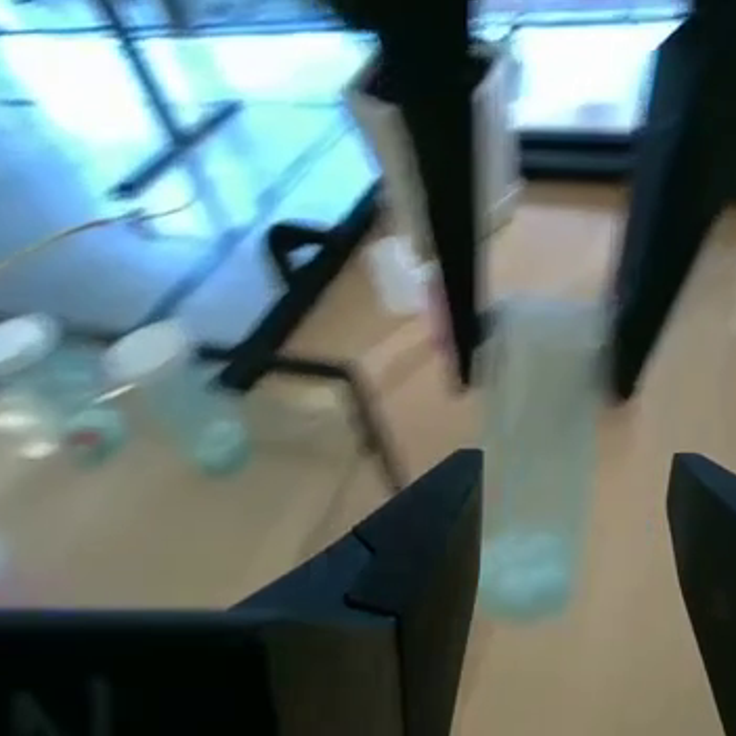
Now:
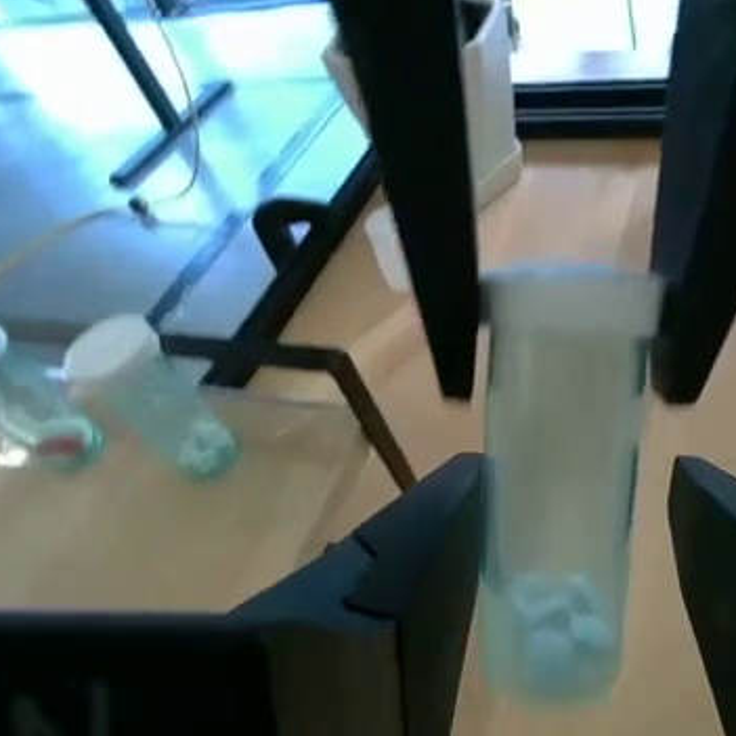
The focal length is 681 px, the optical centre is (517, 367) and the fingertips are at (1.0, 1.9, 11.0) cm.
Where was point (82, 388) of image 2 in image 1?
[115, 387]
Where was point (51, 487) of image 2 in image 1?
[74, 477]
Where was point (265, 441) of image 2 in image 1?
[274, 443]
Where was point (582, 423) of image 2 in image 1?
[567, 420]
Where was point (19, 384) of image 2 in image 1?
[52, 381]
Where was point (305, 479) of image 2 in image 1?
[310, 479]
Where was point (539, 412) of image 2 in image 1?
[529, 415]
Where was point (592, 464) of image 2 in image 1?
[572, 453]
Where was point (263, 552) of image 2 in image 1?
[269, 543]
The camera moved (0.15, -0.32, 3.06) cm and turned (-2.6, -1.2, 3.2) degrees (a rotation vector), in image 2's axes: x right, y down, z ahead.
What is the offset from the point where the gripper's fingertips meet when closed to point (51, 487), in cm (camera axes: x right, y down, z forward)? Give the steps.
Match in image 1: (74, 477)
Lens distortion: small
Corrected for the turn = (74, 477) rotated by (2.6, 1.2, -3.2) degrees = (103, 468)
Shift in x = 103 - 51 = 52 px
Pixels from centre = 103 - 517 = -414 px
Depth = (focal length * move right - pixels from centre * move ahead) / shift = (681 * 0.15 - (-414) * 3.06) / 52 = (102.15 - (-1266.84)) / 52 = 1368.99 / 52 = 26.3 cm
Right of the camera: about -18.2 cm
Down from the camera: about 4.7 cm
From the fingertips = (right, down, depth) - fingertips = (-18.2, 4.7, 26.3) - (1.0, 1.9, 11.0) = (-19.2, 2.8, 15.3) cm
Between the fingers? no
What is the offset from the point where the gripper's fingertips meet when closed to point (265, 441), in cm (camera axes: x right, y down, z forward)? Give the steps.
Match in image 1: (274, 443)
Lens distortion: small
Corrected for the turn = (274, 443) rotated by (2.6, 1.2, -3.2) degrees = (295, 424)
Shift in x = 295 - 265 = 30 px
Pixels from centre = 295 - 517 = -222 px
Depth = (focal length * move right - pixels from centre * move ahead) / shift = (681 * 0.15 - (-222) * 3.06) / 30 = (102.15 - (-679.32)) / 30 = 781.47 / 30 = 26.0 cm
Right of the camera = (x - centre x) * depth / focal length = (265 - 517) * 26.0 / 681 = -9.6 cm
Down from the camera = (y - centre y) * depth / focal length = (441 - 367) * 26.0 / 681 = 2.8 cm
From the fingertips = (right, down, depth) - fingertips = (-9.6, 2.8, 26.0) - (1.0, 1.9, 11.0) = (-10.6, 0.9, 15.0) cm
Between the fingers? no
